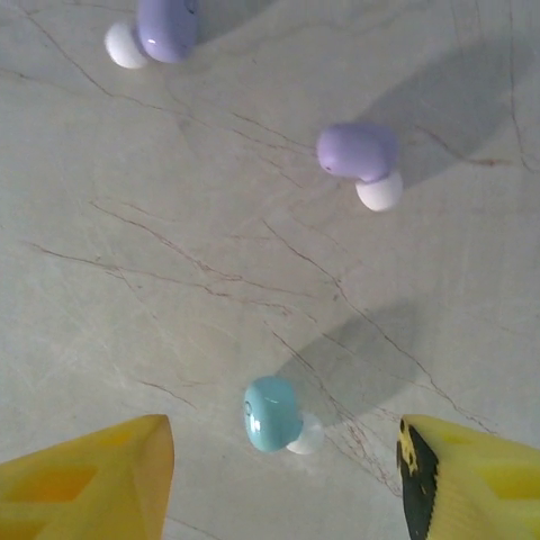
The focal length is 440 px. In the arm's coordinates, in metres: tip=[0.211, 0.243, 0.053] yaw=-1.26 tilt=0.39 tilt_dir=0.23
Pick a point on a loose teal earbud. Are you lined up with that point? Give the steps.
Loose teal earbud: at (273, 415)
Going straight down, the gripper lands at: (279, 387)
Error right in the picture ≈ -0.001 m
Error up in the picture ≈ -0.007 m
Picture right, in the arm's axes = (cos(yaw), sin(yaw)) = (cos(-1.26), sin(-1.26)) = (0.306, -0.952)
Picture up, in the arm's axes = (-sin(yaw), cos(yaw)) = (0.952, 0.306)
Move = error right × picture right + error up × picture up = -0.001 × (0.306, -0.952) + (-0.007) × (0.952, 0.306) = (-0.007, -0.001) m
New position = tip + move = (0.211, 0.243) + (-0.007, -0.001) = (0.204, 0.242) m
Length of the move = √((-0.007)² + (-0.001)²) = 0.007 m
Lined up (within 0.02 m)? 0.007 < 0.02, so yes
